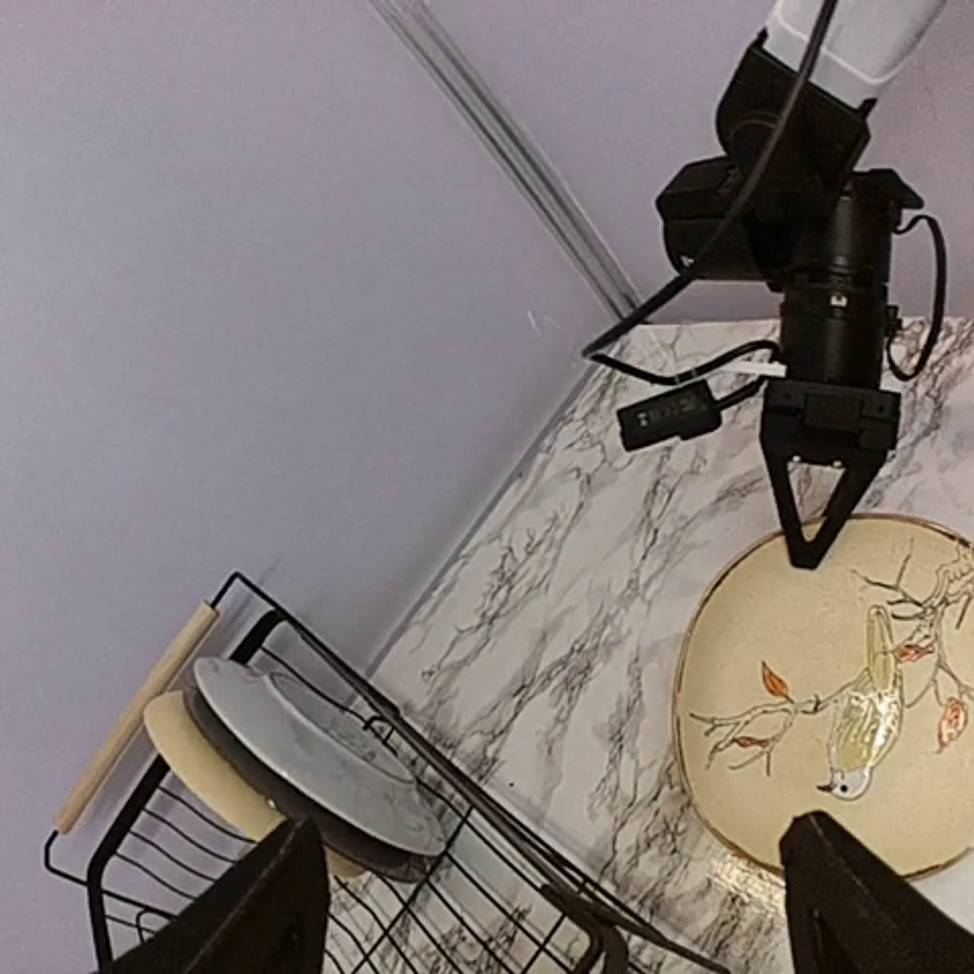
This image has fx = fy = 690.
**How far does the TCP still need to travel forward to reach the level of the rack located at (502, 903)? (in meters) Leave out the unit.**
0.196

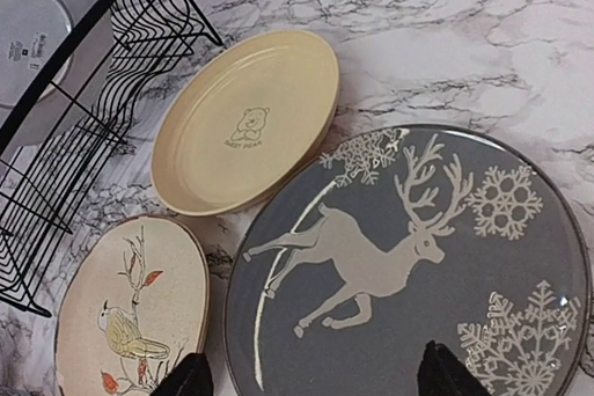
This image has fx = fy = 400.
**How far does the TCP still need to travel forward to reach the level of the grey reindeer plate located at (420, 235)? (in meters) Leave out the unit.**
0.122

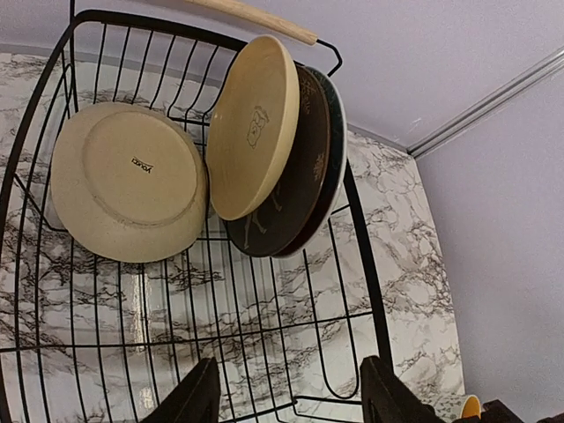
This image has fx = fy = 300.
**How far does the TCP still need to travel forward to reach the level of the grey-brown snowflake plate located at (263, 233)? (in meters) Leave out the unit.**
0.186

